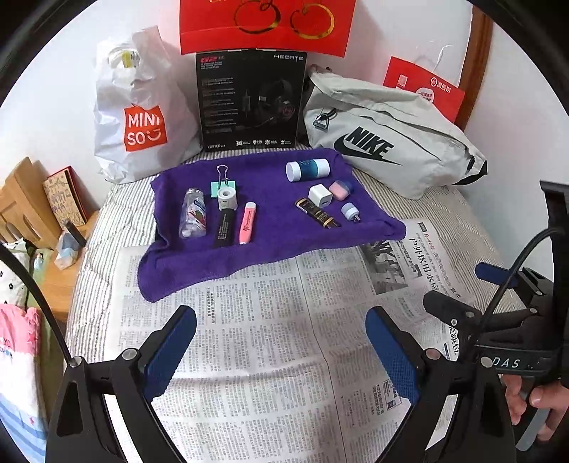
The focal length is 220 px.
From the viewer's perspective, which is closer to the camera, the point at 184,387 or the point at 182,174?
the point at 184,387

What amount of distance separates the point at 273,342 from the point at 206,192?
26.5 centimetres

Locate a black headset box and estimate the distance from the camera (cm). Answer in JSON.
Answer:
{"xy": [251, 102], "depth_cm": 35.7}

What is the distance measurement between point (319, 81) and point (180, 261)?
0.395 m

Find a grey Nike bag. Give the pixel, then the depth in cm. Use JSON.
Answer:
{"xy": [388, 142], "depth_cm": 34.3}

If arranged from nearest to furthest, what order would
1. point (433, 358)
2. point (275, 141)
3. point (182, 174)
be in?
point (433, 358)
point (182, 174)
point (275, 141)

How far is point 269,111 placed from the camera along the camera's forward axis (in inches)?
15.02

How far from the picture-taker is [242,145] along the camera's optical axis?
440mm

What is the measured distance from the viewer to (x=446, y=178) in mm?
333

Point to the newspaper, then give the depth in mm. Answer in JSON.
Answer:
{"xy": [285, 338], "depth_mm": 229}

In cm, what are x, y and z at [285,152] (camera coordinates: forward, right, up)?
(38.4, 0.8, 17.8)

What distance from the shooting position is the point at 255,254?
265 millimetres

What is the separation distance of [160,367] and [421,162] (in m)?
0.449

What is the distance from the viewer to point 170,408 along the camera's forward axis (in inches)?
6.31

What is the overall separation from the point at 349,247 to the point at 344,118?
0.274 meters

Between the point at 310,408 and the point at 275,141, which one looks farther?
the point at 275,141

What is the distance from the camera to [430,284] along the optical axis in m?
0.277

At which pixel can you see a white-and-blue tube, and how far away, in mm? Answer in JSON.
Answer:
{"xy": [308, 170], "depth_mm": 363}

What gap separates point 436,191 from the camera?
17.06 inches

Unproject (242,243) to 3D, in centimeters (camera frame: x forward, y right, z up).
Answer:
(25.8, -4.7, 0.4)

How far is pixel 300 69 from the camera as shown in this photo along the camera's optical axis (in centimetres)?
31.1

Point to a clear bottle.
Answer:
[193,213]

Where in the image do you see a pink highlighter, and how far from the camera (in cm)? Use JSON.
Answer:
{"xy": [248, 223], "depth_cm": 30.3}
